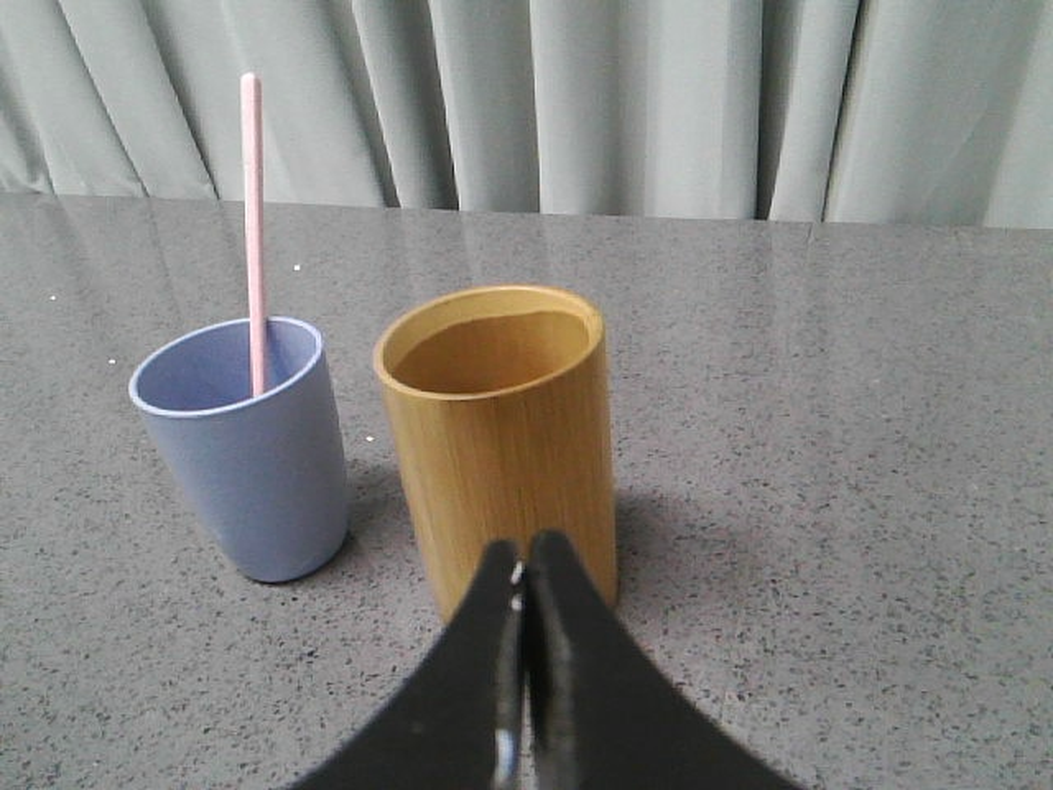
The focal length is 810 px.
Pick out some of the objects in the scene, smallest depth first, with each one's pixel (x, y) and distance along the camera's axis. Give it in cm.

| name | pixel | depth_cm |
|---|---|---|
| light blue cup | [265, 474] | 33.0 |
| pink straw | [250, 88] | 35.3 |
| gray curtain | [866, 111] | 60.0 |

